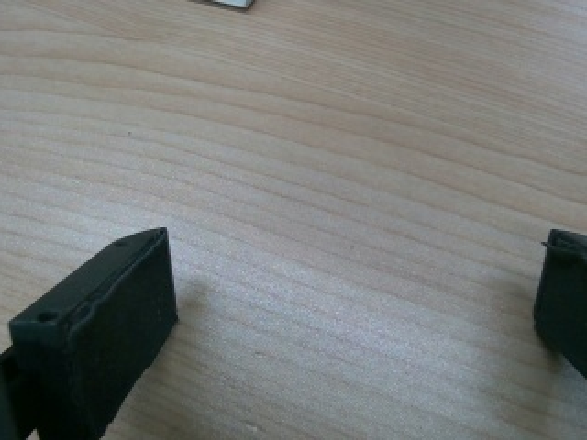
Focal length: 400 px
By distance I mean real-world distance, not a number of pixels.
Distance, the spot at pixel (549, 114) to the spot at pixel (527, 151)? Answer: about 0.7 inches
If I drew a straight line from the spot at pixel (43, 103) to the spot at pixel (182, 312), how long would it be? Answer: about 3.5 inches
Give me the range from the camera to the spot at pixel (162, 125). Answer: about 5.0 inches
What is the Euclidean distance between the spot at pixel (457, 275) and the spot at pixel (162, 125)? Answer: about 3.9 inches
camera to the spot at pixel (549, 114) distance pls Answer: about 4.7 inches
